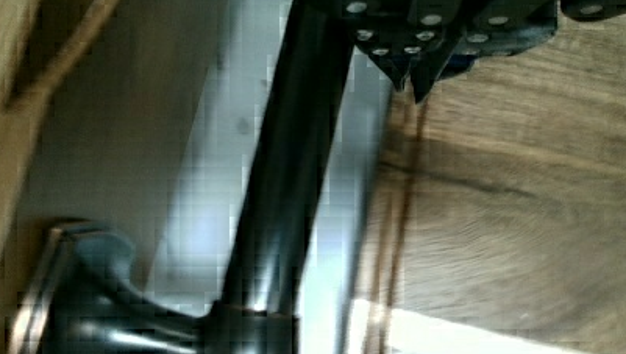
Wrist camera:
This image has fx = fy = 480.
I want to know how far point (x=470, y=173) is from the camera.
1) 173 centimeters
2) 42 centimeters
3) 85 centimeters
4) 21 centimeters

4)

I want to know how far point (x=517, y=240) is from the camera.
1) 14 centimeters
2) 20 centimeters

2)

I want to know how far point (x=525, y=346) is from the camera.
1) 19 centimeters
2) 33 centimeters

1)

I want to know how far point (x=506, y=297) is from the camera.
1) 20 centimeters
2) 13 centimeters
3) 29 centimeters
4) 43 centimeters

1)

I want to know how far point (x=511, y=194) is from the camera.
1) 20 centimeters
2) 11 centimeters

1)

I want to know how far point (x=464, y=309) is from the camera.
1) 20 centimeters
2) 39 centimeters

1)

